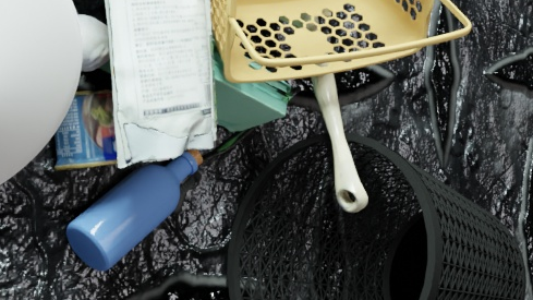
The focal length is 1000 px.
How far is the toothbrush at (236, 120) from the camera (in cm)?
92.9
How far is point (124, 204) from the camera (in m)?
0.803
